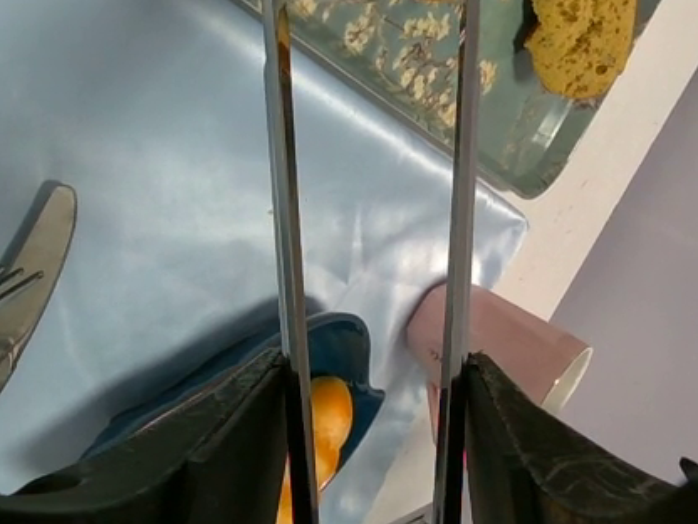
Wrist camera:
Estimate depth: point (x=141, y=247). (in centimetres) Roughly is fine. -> 25 centimetres.
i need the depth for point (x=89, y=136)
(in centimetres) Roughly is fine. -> 21 centimetres.
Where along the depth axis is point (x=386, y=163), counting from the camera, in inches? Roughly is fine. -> 13 inches.
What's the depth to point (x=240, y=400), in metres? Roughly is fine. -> 0.11 metres.
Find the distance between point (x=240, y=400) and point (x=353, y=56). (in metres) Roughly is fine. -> 0.20 metres.
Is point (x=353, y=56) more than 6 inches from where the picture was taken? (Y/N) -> Y.
